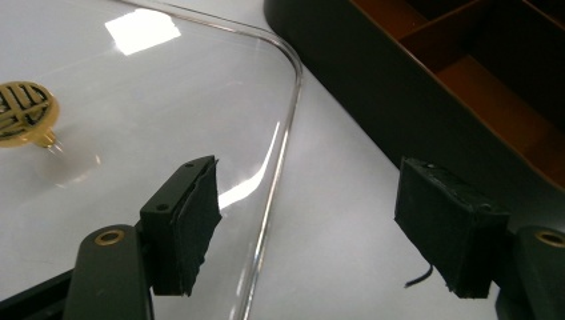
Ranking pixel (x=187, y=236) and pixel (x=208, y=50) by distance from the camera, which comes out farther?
pixel (x=208, y=50)
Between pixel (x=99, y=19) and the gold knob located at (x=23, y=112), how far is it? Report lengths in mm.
111 millimeters
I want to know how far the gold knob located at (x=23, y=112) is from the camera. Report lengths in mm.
127 millimeters
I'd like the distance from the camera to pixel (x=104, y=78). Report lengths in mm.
182 millimeters
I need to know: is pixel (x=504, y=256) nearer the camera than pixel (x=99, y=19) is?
yes
